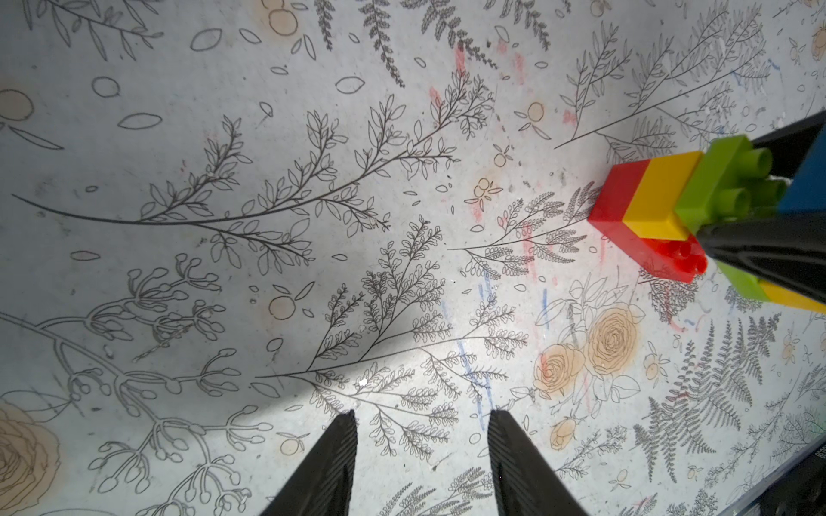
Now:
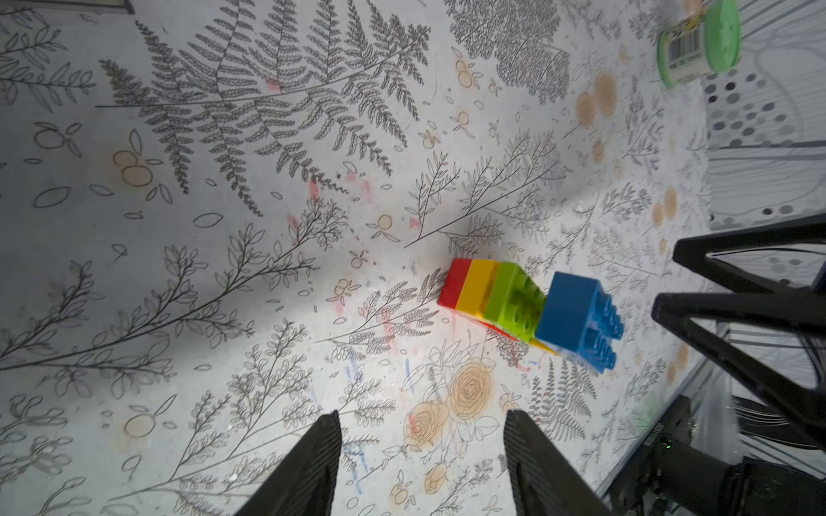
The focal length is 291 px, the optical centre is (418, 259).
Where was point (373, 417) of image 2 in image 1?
[503, 348]
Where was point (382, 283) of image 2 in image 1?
[526, 190]
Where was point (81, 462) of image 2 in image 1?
[232, 333]
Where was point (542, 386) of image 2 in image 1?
[696, 354]
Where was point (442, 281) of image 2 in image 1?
[594, 199]
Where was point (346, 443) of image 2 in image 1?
[472, 373]
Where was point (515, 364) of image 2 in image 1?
[668, 320]
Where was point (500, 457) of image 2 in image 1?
[635, 427]
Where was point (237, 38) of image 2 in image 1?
out of view
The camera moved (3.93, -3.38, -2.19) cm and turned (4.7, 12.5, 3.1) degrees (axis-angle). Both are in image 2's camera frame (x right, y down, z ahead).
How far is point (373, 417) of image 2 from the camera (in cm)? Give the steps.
Same point in image 1: (503, 348)
Lens distortion: small, but non-square pixels can throw off triangulation
Depth by eye ≈ 16.9 cm
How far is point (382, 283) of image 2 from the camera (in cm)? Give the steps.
Same point in image 1: (526, 190)
Lens distortion: small
Corrected for the turn = (526, 190) rotated by (-4.7, -12.5, -3.1) degrees = (454, 214)
Disparity in x = 454 - 382 = 72 px
Pixels from centre = 454 - 418 = 36 px
Depth = (focal length · move right - pixels from centre · move ahead) / disparity = (291 · 3.93 - 36 · (-2.19)) / 72 = (1143.63 - (-78.84)) / 72 = 1222.47 / 72 = 17.0 cm
